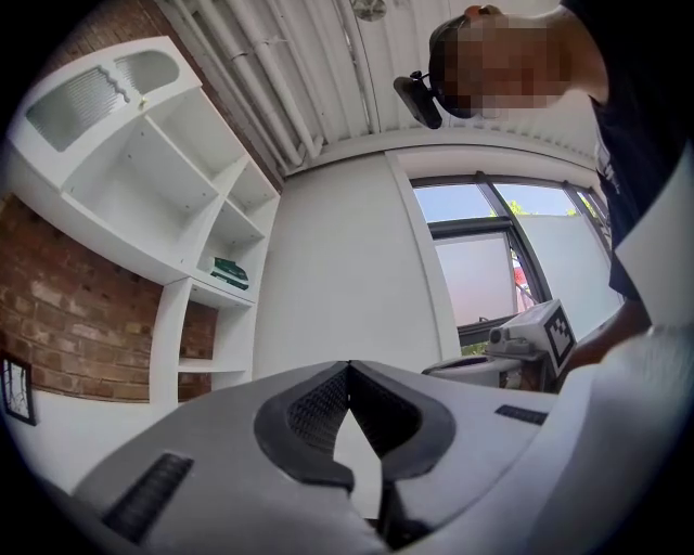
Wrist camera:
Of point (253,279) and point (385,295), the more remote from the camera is point (385,295).
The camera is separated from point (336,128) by 1405 millimetres.
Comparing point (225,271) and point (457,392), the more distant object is point (225,271).
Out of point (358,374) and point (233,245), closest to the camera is point (358,374).
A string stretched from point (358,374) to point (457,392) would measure 59 millimetres.
